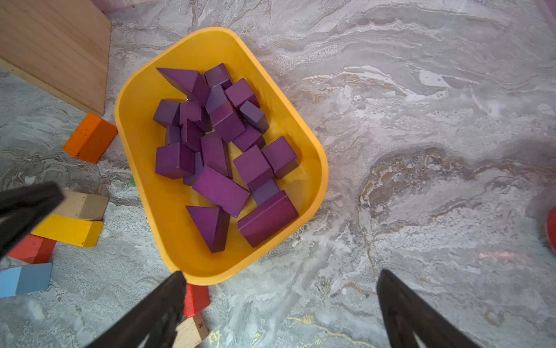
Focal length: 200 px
Prompt: If a vertical line is drawn on the image halfway between the red block located at (x=197, y=301) and the long yellow bar, is the red block located at (x=197, y=301) to its right or left?
Response: right

Prompt: Does nudging the long yellow bar toward the right edge of the picture mean closing in on the purple brick located at (x=224, y=193) sideways?
Response: yes

Prompt: Which of the red block located at (x=197, y=301) or the long yellow bar has the larger y coordinate if y increases upward in the image?
Response: the long yellow bar

